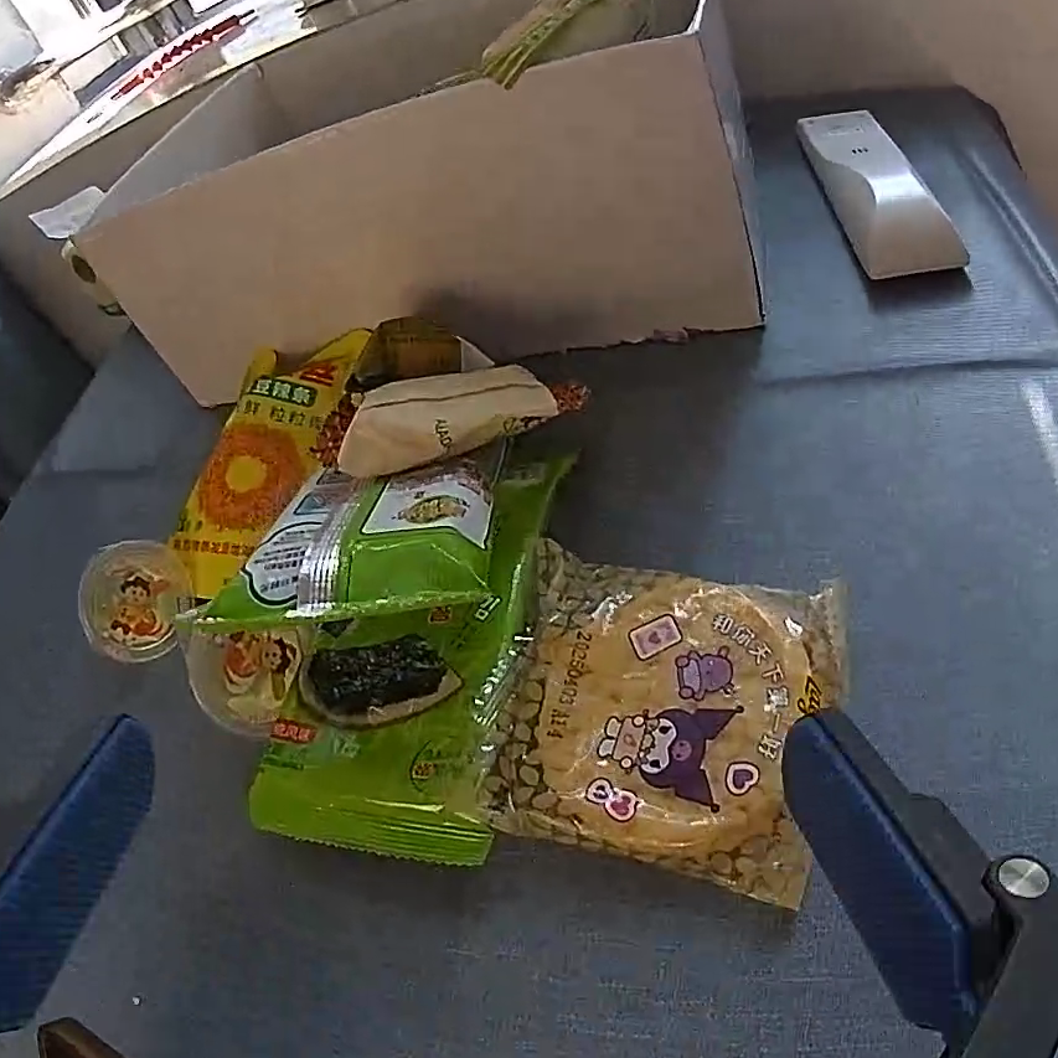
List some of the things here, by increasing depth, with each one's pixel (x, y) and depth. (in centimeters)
- round cracker in plastic: [669, 708], 17.8 cm
- beige snack packet: [651, 715], 17.9 cm
- green plastic package: [408, 786], 19.2 cm
- green plastic package: [344, 547], 19.3 cm
- beige snack packet: [397, 427], 22.6 cm
- white plastic device: [891, 220], 25.0 cm
- yellow snack bag: [284, 424], 31.2 cm

